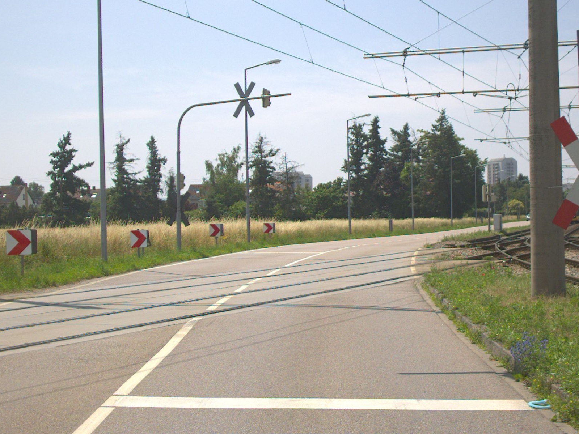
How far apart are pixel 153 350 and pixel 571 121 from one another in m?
5.20

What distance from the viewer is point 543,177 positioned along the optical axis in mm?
17062

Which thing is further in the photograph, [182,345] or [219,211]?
[219,211]

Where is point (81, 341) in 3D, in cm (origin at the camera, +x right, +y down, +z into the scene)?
(-225, 135, 1346)

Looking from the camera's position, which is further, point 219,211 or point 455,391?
point 219,211

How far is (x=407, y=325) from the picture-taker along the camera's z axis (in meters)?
15.6

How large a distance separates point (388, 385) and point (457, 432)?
2106 millimetres

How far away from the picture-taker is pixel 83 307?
748 inches

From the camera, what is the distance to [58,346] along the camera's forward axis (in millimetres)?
13057

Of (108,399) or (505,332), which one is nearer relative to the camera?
(108,399)

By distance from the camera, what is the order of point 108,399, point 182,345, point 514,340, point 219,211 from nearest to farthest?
point 108,399, point 514,340, point 182,345, point 219,211

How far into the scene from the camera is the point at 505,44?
44683mm

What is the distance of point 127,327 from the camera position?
50.1 ft

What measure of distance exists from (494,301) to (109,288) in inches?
361

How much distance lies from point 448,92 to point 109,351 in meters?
33.8

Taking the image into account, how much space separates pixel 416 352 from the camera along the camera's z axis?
42.2 feet

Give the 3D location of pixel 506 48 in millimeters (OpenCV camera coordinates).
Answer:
(7809, -6052, 44698)

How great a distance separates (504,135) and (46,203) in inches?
1912

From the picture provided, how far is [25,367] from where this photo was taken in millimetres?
11322

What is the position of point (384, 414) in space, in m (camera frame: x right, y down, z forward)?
(0.70, 1.44, 9.10)

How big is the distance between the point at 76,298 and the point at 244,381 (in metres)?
10.9

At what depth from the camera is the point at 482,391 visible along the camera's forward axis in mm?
10213

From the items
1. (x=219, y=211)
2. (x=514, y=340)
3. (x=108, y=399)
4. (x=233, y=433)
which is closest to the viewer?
(x=233, y=433)
